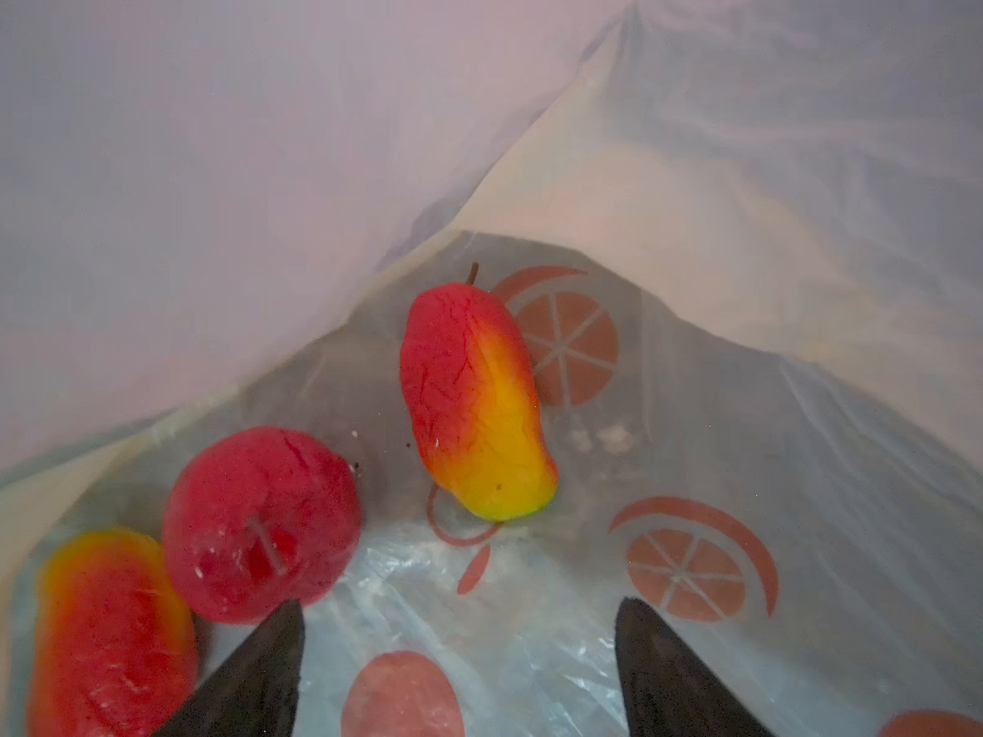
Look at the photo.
> sideways and vertical correction to aim the gripper at the long red-yellow fruit at pixel [475, 409] in cm?
0.4 cm right and 1.8 cm up to line up with the long red-yellow fruit at pixel [475, 409].
> how much further does the gripper need to advance to be level with the long red-yellow fruit at pixel [475, 409]
(Unit: cm)
The long red-yellow fruit at pixel [475, 409]: 5.5 cm.
> Is the round red bumpy toy fruit at pixel [257, 523] leftwards compared to the claw?
Yes.
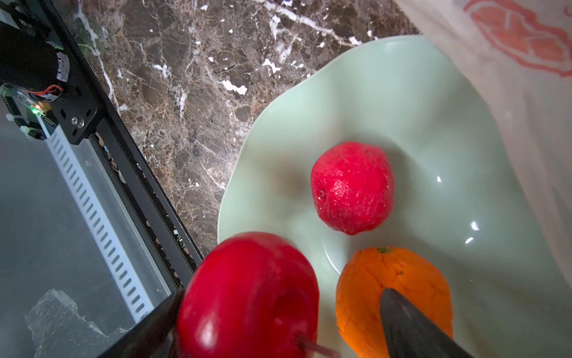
> sideways and vertical correction to aim the gripper at the smooth red apple in cm?
1.1 cm left and 2.8 cm up to line up with the smooth red apple.
> how much further does the gripper need to advance to be level with the black rail
(Unit: cm)
The black rail: 18.8 cm.
> Is the black rail leftwards compared to the claw?
Yes.
